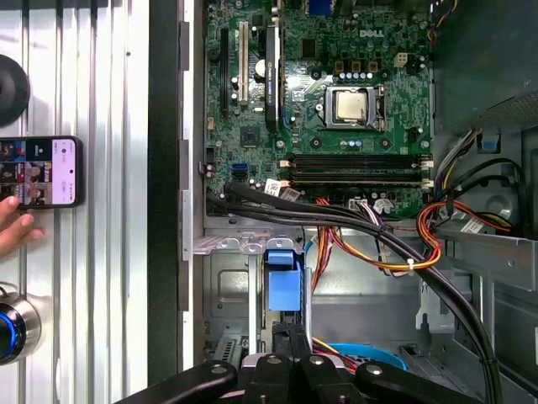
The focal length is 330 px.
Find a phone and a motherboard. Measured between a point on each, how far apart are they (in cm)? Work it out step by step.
Phone: pixel (39, 167), depth ≈ 36.6 cm
Motherboard: pixel (318, 87), depth ≈ 36.1 cm
Difference in the image plane ≈ 32.0 cm
Depth difference = 36.6 − 36.1 = 0.5 cm
Straight-line distance = √(difference in the image plane² + depth difference²) = √(32.0² + 0.5²) = 32.0 cm
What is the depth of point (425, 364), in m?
0.340
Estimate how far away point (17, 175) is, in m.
0.367
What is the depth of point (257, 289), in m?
0.225
